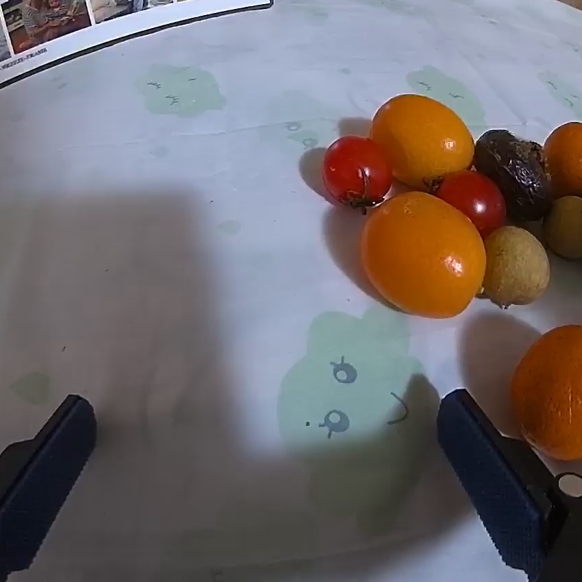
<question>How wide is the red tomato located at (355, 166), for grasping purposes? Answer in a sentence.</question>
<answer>Measured across, the red tomato located at (355, 166) comes to 2.5 centimetres.</answer>
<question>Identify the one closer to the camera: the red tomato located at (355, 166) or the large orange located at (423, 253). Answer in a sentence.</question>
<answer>Of the red tomato located at (355, 166) and the large orange located at (423, 253), the one in front from the camera's view is the large orange.</answer>
